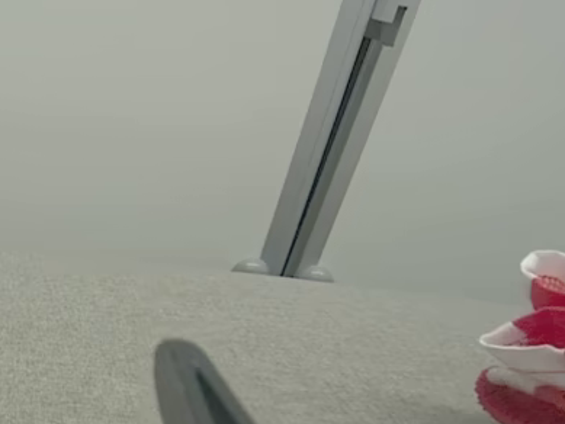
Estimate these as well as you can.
**Let me know the depth of the surface at [53, 357]. No need to be exact. Answer in a sentence.**
The range from the camera to the surface at [53, 357] is 30 cm.

**At what distance from the camera does the surface at [471, 9] appear? No need to be exact. Tell me briefly.**
The depth of the surface at [471, 9] is 74 cm.

**Estimate the distance between the camera and the surface at [485, 118]. No need to be exact. Answer in a sentence.**
Measured from the camera, the surface at [485, 118] is 79 cm away.

**Depth order question: does the surface at [67, 0] come after the surface at [154, 218] going away from the camera? (Y/N)**
N

**From where this photo was taken, how far away is the surface at [257, 99]? No need to be exact. Answer in a sentence.**
Looking through the camera, the surface at [257, 99] is about 72 cm away.

**Camera distance of the surface at [286, 190]? No need to be exact. Answer in a sentence.**
Along the camera's viewing axis, the surface at [286, 190] is 77 cm out.

